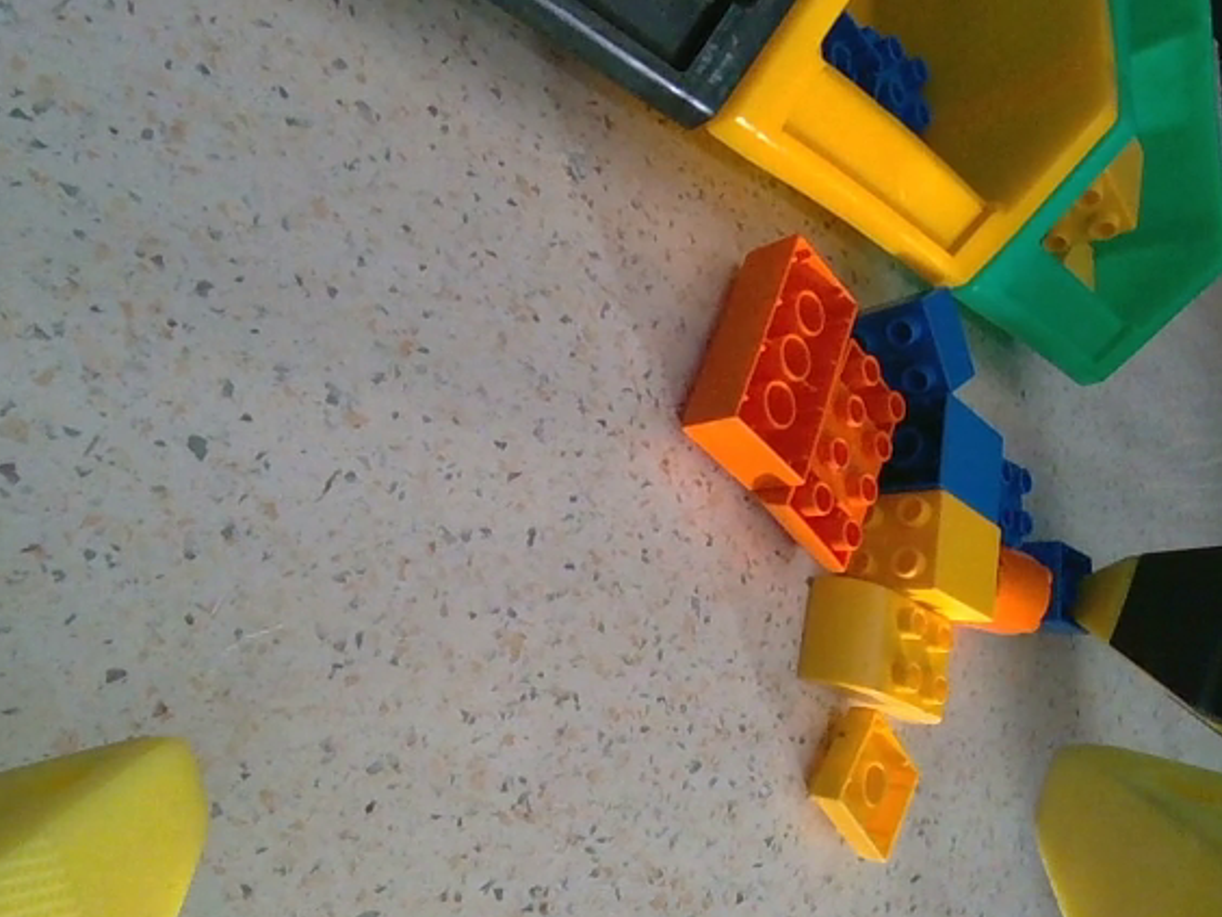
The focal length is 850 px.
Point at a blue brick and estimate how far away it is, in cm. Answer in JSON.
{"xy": [917, 337], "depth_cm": 26.1}
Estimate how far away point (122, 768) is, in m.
0.081
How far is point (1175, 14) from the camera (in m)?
0.348
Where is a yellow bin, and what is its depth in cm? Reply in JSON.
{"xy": [1012, 31], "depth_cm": 27.0}
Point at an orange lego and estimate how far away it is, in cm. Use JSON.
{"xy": [863, 779], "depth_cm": 24.4}
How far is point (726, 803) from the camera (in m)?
0.223
